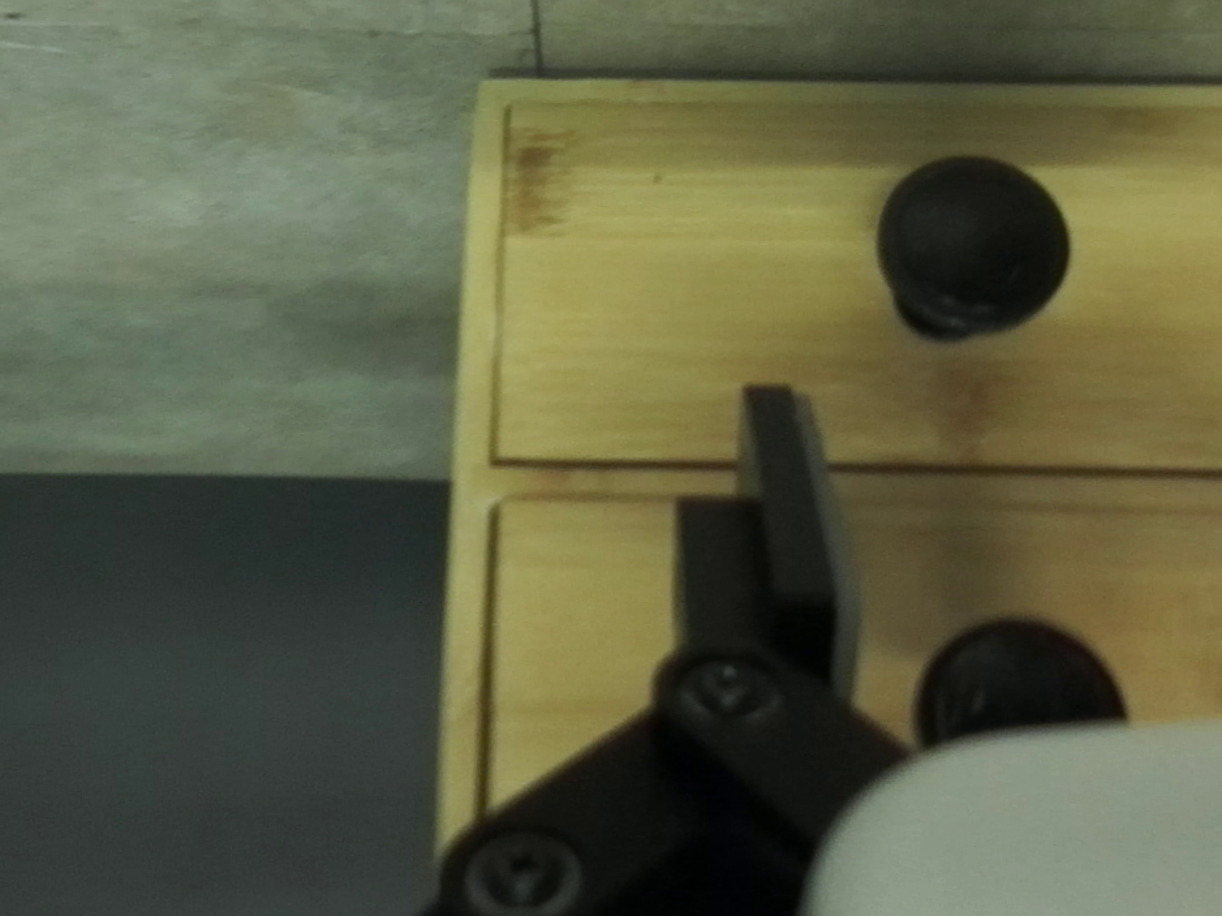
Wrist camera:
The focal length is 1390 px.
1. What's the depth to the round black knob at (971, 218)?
0.223 m from the camera.
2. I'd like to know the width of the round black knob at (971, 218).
About 0.030 m.
